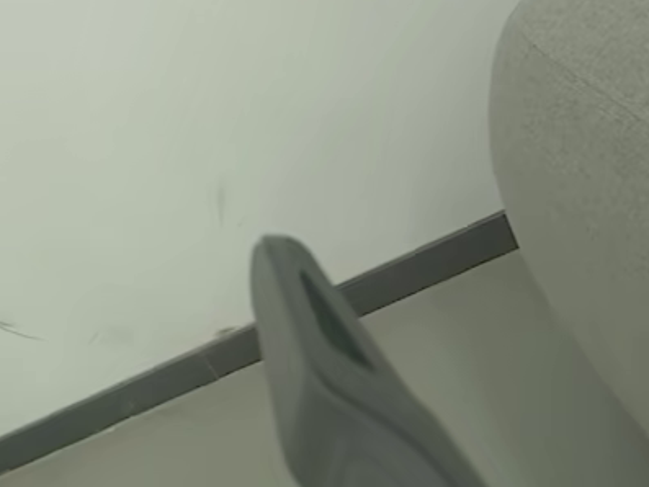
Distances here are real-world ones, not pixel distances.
How much is the distance from pixel 195,303 to pixel 337,12? Round it. Say it as you would aloud. -> Thirty-two centimetres.
Of pixel 460,221 and pixel 345,478, is the latter farther from the camera? -> No.
How much distance lies between pixel 460,221 and pixel 345,478, point to point? Round it. Say it as you would aloud. -> Eighty centimetres.
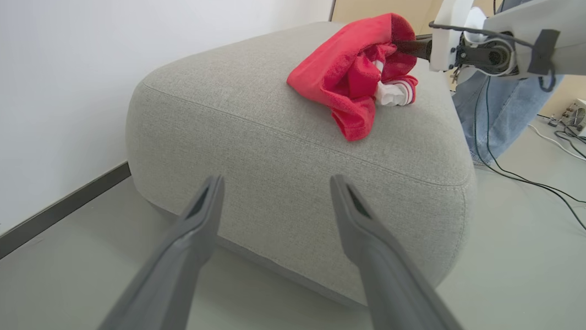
How much is the distance from the dark skirting located at 30,229 to the seat located at 288,135? Round it. Say it as you would aloud. -> Sixty centimetres.
Of the dark skirting located at 30,229 and the seat located at 288,135, is the latter farther from the camera? -> No.
How much distance lies between pixel 398,150 and pixel 154,45, point to point? Round it. Say it as you would aloud. -> Sixty-five centimetres.
